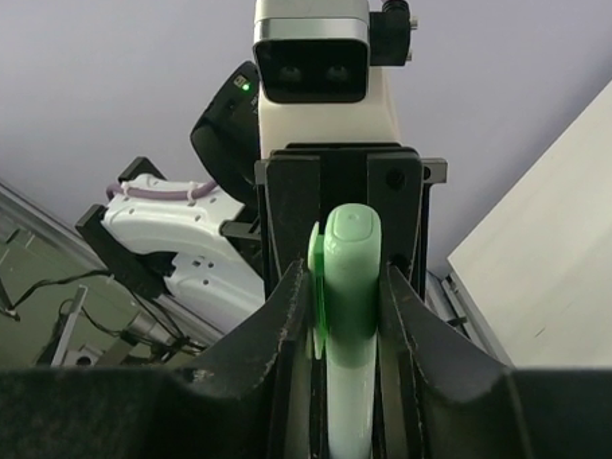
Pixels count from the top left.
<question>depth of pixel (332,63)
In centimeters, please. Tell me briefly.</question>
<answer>Pixel (332,63) lies at roughly 18.9 cm from the camera.</answer>
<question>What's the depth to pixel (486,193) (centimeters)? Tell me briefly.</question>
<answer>In this image, the depth of pixel (486,193) is roughly 79.2 cm.</answer>
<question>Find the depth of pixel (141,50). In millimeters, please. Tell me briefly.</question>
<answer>In camera coordinates, pixel (141,50) has a depth of 689 mm.</answer>
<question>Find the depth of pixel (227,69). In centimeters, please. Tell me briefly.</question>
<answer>In this image, the depth of pixel (227,69) is roughly 69.7 cm.</answer>
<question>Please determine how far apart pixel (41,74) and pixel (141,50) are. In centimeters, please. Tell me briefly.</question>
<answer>Going straight from pixel (41,74) to pixel (141,50) covers 13.1 cm.</answer>
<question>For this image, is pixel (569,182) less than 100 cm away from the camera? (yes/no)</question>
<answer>yes</answer>
